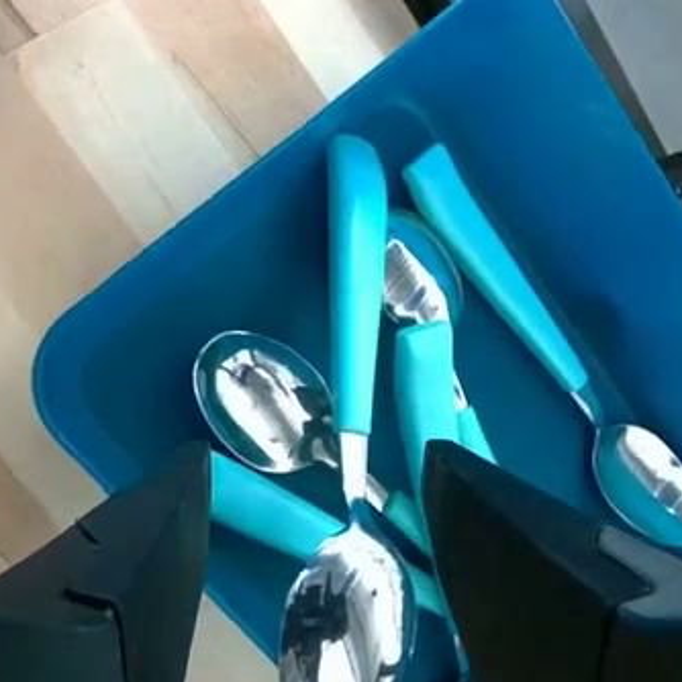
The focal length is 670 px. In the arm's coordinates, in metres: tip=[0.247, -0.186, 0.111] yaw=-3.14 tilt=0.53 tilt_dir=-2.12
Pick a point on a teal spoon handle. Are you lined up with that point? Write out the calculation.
Teal spoon handle: pixel (448, 207)
Where the gripper would land: (200, 448)
Error right in the image ≈ 0.084 m
Error up in the image ≈ 0.085 m
Image right, in the arm's axes = (cos(yaw), sin(yaw)) = (cos(-3.14), sin(-3.14)) = (-1.000, -0.002)
Image up, in the arm's axes = (-sin(yaw), cos(yaw)) = (0.002, -1.000)
Move = error right * image right + error up * image up = 0.084 * (-1.000, -0.002) + 0.085 * (0.002, -1.000) = (-0.084, -0.085) m
Target = tip + move = (0.247, -0.186) + (-0.084, -0.085) = (0.163, -0.271) m
Distance to move = sqrt((-0.084)^2 + (-0.085)^2) = 0.120 m
Lined up (within 0.02 m)? 0.120 >= 0.02, so no
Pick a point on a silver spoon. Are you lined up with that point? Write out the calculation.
Silver spoon: pixel (258, 386)
Where the gripper would land: (200, 448)
Error right in the image ≈ 0.013 m
Error up in the image ≈ 0.020 m
Image right, in the arm's axes = (cos(yaw), sin(yaw)) = (cos(-3.14), sin(-3.14)) = (-1.000, -0.002)
Image up, in the arm's axes = (-sin(yaw), cos(yaw)) = (0.002, -1.000)
Move = error right * image right + error up * image up = 0.013 * (-1.000, -0.002) + 0.020 * (0.002, -1.000) = (-0.013, -0.020) m
Target = tip + move = (0.247, -0.186) + (-0.013, -0.020) = (0.234, -0.206) m
Distance to move = sqrt((-0.013)^2 + (-0.020)^2) = 0.024 m
Lined up (within 0.02 m)? 0.024 >= 0.02, so no
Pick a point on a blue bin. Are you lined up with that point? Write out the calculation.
Blue bin: pixel (489, 88)
Where the gripper would land: (200, 448)
Error right in the image ≈ 0.093 m
Error up in the image ≈ 0.124 m
Image right, in the arm's axes = (cos(yaw), sin(yaw)) = (cos(-3.14), sin(-3.14)) = (-1.000, -0.002)
Image up, in the arm's axes = (-sin(yaw), cos(yaw)) = (0.002, -1.000)
Move = error right * image right + error up * image up = 0.093 * (-1.000, -0.002) + 0.124 * (0.002, -1.000) = (-0.093, -0.124) m
Target = tip + move = (0.247, -0.186) + (-0.093, -0.124) = (0.154, -0.310) m
Distance to move = sqrt((-0.093)^2 + (-0.124)^2) = 0.155 m
Lined up (within 0.02 m)? 0.155 >= 0.02, so no
